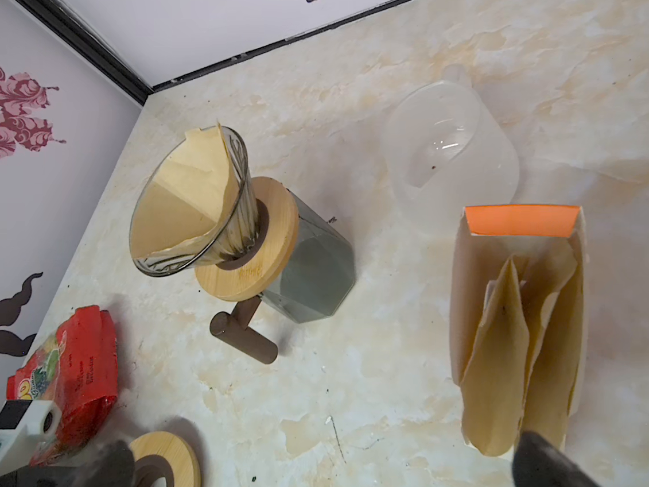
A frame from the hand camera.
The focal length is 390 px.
Query: Which piece, right or left, would the grey jug land in if the picture were sliced top to bottom at a point between the grey jug and the paper filters? Format: JSON
Result: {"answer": "left"}
Query: Sweeping a sheet leftward across the whole view, which ends up covered last: the grey jug or the paper filters? Format: JSON
Result: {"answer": "the grey jug"}
Query: At a constant speed, which of the paper filters or the grey jug would the camera reach later if heading straight for it? Format: JSON
Result: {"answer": "the grey jug"}
Query: To centre the orange box at [518, 220] in view, should the wrist camera pan left or right? Format: JSON
Result: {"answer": "right"}
Query: In a top-to-bottom list of what's in the photo, would the grey jug be placed after the paper filters? Format: JSON
Result: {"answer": "no"}
Query: At a constant speed, which of the grey jug or the paper filters would the camera reach later if heading straight for it? Format: JSON
Result: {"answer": "the grey jug"}
